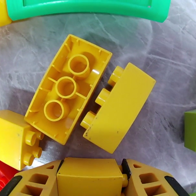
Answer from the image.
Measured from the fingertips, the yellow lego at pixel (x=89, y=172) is 21 mm away.
